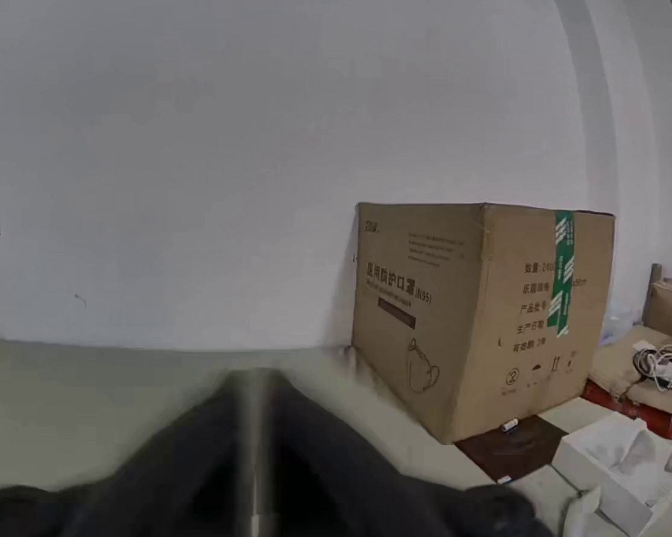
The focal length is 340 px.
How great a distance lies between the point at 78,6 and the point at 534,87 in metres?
1.98

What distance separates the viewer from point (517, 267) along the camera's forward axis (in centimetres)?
63.6

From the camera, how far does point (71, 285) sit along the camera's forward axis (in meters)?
0.87

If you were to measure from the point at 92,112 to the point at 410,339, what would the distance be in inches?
44.97

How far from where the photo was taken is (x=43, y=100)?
0.73 metres

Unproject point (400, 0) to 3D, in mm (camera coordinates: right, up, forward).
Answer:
(320, 1026, 1084)

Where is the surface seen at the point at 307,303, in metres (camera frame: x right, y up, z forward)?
(-0.093, -0.118, 1.157)

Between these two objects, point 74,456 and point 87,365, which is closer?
point 74,456

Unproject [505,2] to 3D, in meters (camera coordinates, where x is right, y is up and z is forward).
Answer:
(0.944, 1.248, 1.267)

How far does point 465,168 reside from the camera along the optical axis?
1.30m

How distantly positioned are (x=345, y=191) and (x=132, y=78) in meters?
0.80

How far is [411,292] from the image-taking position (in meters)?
0.85

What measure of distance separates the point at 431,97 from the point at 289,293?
0.90 meters

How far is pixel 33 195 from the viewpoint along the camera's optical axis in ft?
2.54

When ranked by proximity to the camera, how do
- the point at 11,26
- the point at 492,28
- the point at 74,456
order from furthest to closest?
the point at 492,28, the point at 11,26, the point at 74,456

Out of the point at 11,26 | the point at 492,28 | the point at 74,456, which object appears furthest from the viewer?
the point at 492,28

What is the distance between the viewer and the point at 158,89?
86.6 centimetres

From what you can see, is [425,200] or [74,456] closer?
[74,456]

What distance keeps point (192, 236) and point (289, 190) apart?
341mm

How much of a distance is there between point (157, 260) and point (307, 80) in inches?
30.32

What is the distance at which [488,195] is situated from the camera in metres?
1.36

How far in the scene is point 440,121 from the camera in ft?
4.01
